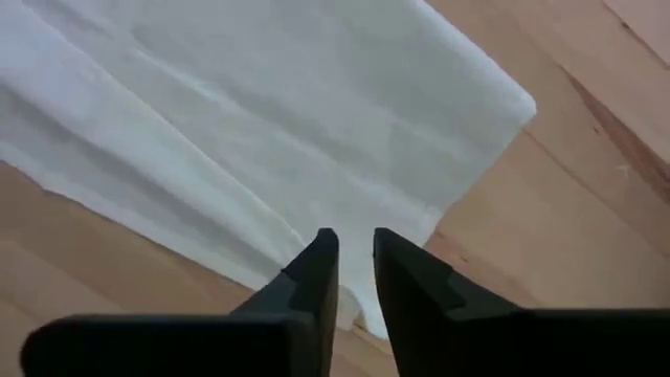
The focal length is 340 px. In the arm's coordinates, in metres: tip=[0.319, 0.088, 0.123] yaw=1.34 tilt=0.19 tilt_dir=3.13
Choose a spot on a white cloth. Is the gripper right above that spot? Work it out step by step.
White cloth: at (247, 122)
Going straight down, the gripper lands at: (357, 182)
Gap right in the image ≈ -0.073 m
Gap up in the image ≈ 0.040 m
Image right, in the arm's axes = (cos(yaw), sin(yaw)) = (cos(1.34), sin(1.34)) = (0.229, 0.973)
Image up, in the arm's axes = (-sin(yaw), cos(yaw)) = (-0.973, 0.229)
Move = gap right × image right + gap up × image up = -0.073 × (0.229, 0.973) + 0.040 × (-0.973, 0.229) = (-0.056, -0.062) m
New position = tip + move = (0.319, 0.088) + (-0.056, -0.062) = (0.263, 0.026) m
Length of the move = √((-0.056)² + (-0.062)²) = 0.084 m
Lined up (within 0.02 m)? 0.084 ≥ 0.02, so no
